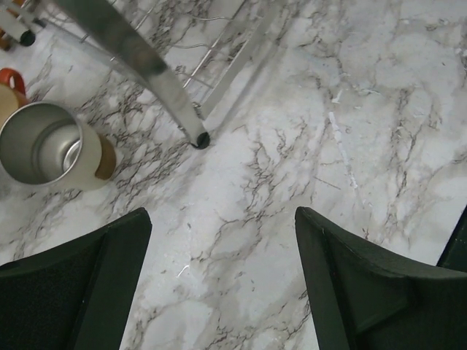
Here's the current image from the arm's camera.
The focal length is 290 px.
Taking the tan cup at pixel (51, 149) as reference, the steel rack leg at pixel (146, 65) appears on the right side in the photo.
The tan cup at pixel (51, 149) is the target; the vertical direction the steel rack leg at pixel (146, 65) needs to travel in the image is down.
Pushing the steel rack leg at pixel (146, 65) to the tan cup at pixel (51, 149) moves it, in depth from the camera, farther
